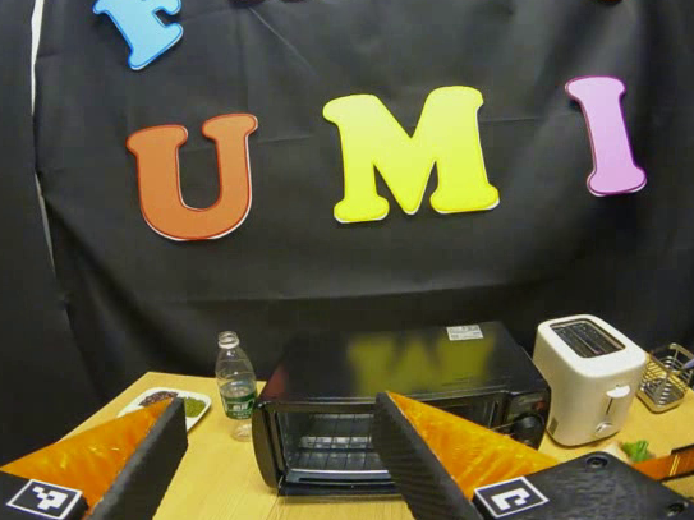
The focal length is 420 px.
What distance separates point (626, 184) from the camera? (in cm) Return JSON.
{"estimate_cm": 71.9}

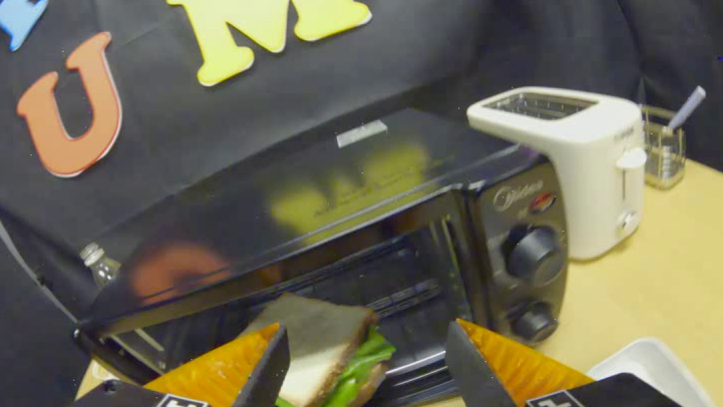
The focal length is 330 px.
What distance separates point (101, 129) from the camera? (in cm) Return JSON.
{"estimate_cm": 49.8}

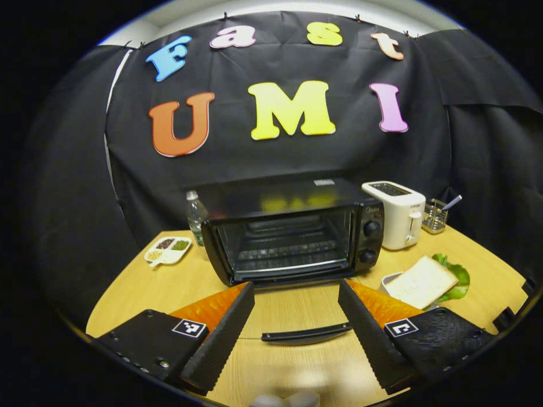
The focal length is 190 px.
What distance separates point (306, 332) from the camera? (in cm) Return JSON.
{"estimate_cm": 21.4}

